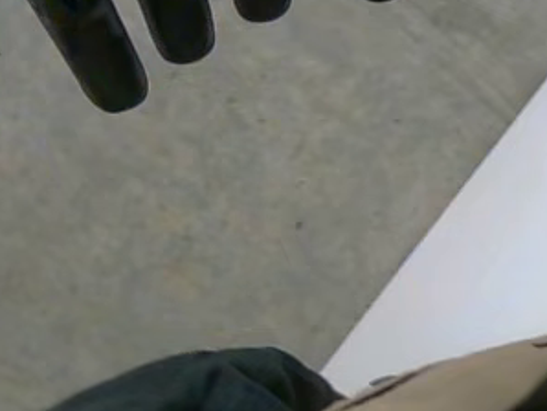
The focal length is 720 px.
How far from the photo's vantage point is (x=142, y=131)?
64.1 cm

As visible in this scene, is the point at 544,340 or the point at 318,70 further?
the point at 318,70

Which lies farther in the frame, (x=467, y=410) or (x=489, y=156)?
(x=489, y=156)

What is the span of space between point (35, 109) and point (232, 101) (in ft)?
0.51

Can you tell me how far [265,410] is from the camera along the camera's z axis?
0.28 m

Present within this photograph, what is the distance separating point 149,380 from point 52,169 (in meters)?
0.38

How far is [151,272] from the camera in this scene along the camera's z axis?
652 millimetres

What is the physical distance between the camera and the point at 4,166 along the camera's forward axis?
0.63 meters

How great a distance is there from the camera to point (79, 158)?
2.096 ft

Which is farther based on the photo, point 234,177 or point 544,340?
point 234,177

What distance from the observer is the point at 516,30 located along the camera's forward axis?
661mm

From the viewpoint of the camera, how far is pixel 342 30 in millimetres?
648

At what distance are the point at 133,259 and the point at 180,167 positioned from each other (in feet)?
0.29

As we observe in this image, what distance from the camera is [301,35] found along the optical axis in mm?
645

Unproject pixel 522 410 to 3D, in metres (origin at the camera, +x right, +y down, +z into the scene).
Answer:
(0.100, 0.083, 0.275)

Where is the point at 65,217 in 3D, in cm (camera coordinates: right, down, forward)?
(-17.1, 1.2, 64.2)

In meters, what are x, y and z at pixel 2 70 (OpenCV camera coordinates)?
(-0.211, -0.105, 0.628)

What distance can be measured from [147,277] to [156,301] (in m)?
0.02

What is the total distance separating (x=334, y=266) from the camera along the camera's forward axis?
665 millimetres

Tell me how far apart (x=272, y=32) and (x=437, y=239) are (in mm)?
229

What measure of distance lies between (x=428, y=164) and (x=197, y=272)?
0.761 feet
